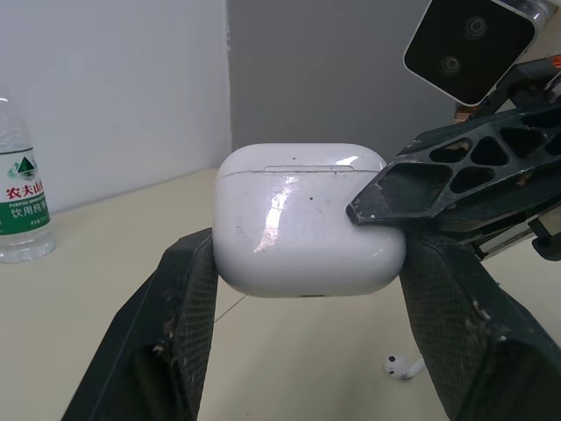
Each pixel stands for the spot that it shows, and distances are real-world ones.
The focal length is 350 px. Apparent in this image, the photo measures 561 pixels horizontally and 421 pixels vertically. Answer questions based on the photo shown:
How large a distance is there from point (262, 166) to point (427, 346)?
0.061 meters

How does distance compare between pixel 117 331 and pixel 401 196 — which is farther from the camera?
pixel 401 196

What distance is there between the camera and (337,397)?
0.222 metres

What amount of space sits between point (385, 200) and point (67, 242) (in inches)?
18.80

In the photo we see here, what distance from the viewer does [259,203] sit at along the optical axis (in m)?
0.089

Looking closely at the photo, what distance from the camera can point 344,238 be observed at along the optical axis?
0.084 metres

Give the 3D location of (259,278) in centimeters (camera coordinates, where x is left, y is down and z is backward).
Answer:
(0.5, 1.6, -8.4)

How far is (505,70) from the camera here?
0.125 meters

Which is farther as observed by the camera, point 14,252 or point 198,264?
point 14,252

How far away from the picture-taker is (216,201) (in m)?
0.093

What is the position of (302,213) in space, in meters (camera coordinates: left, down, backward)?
(-0.005, 0.001, -0.088)

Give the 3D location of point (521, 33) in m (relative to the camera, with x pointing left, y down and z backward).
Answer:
(-0.084, -0.062, -0.118)

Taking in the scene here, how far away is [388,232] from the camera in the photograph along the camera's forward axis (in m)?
0.085

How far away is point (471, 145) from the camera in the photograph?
88 millimetres

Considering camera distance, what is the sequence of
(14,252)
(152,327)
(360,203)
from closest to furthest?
1. (152,327)
2. (360,203)
3. (14,252)

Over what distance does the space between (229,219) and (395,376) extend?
0.684ft

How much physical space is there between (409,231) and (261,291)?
0.040 m

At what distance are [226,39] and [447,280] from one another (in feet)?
2.977

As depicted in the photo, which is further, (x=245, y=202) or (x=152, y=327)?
(x=245, y=202)

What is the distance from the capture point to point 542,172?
0.086 m

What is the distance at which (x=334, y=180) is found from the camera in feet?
0.309

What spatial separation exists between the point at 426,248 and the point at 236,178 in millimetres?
51

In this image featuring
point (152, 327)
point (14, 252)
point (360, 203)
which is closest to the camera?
point (152, 327)
